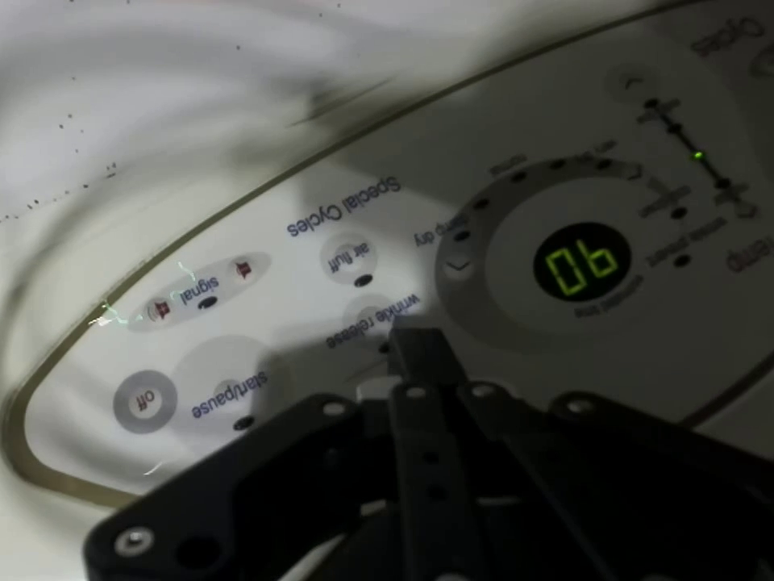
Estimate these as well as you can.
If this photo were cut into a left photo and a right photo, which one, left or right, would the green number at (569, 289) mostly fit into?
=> right
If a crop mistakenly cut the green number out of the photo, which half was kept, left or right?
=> left
